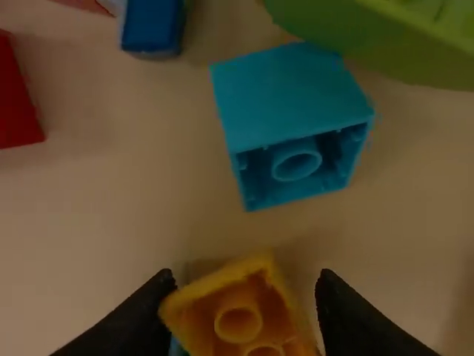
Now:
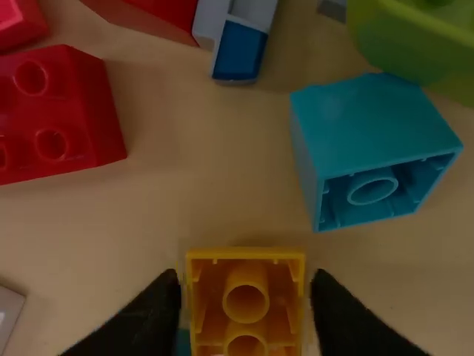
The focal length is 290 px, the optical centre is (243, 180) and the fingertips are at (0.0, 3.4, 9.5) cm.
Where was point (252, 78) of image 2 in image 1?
[169, 49]
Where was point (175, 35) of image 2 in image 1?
[81, 2]
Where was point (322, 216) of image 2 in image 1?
[249, 193]
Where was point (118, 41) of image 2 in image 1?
[21, 10]
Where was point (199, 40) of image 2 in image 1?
[107, 6]
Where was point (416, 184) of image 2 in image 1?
[343, 157]
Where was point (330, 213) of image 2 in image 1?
[261, 191]
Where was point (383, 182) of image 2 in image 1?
[306, 157]
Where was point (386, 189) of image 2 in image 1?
[312, 164]
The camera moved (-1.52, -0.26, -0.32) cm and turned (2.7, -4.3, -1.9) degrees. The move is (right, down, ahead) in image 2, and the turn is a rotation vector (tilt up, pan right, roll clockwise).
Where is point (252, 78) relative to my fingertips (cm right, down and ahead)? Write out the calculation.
Match in image 1: (169, 49)
Lens distortion: small
Corrected for the turn = (169, 49) rotated by (-2.7, 4.3, 1.9) degrees = (197, 65)
Shift in x = 197 − 252 = -55 px
Pixels from centre = 197 − 243 = -46 px
Depth = (focal length × move right − pixels from centre × move ahead) / shift = (290 × (-1.52) − (-46) × (-0.32)) / (-55) = (-440.8 − 14.72) / (-55) = -455.52 / (-55) = 8.3 cm
Right of the camera = (x − centre x) × depth / focal length = (252 − 243) × 8.3 / 290 = 0.3 cm
Down from the camera = (y − centre y) × depth / focal length = (78 − 180) × 8.3 / 290 = -2.9 cm
Offset = (right, down, depth) − fingertips = (0.3, -2.9, 8.3) − (0.0, 3.4, 9.5) = (0.3, -6.3, -1.2) cm
If I closed now, would that point be between the fingertips? no
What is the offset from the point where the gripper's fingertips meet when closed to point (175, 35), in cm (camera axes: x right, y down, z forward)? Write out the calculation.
Match in image 1: (81, 2)
Lens distortion: small
Corrected for the turn = (81, 2) rotated by (-2.7, 4.3, 1.9) degrees = (118, 22)
Shift in x = 118 − 175 = -57 px
Pixels from centre = 118 − 243 = -125 px
Depth = (focal length × move right − pixels from centre × move ahead) / shift = (290 × (-1.52) − (-125) × (-0.32)) / (-57) = (-440.8 − 40) / (-57) = -480.8 / (-57) = 8.4 cm
Right of the camera = (x − centre x) × depth / focal length = (175 − 243) × 8.4 / 290 = -2.0 cm
Down from the camera = (y − centre y) × depth / focal length = (35 − 180) × 8.4 / 290 = -4.2 cm
Offset = (right, down, depth) − fingertips = (-2.0, -4.2, 8.4) − (0.0, 3.4, 9.5) = (-2.0, -7.6, -1.1) cm
If I closed now, would that point be between the fingertips? no
